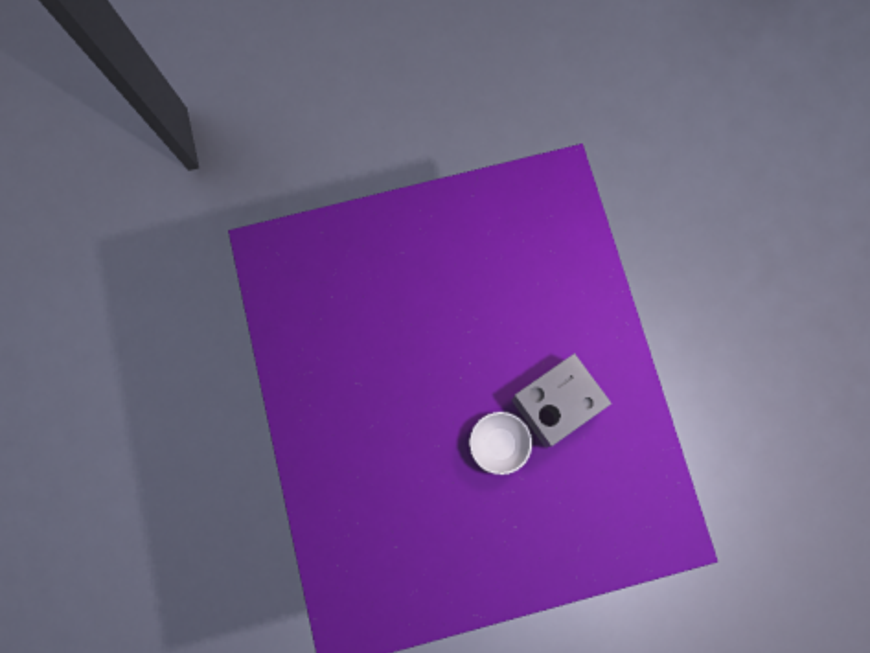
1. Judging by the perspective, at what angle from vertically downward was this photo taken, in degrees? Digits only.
14
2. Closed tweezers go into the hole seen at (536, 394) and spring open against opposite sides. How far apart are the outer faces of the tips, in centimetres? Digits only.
3
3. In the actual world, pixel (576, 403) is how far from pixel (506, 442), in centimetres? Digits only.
15
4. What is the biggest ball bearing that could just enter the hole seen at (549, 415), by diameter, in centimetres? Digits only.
4
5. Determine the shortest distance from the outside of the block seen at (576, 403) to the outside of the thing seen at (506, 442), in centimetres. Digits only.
1
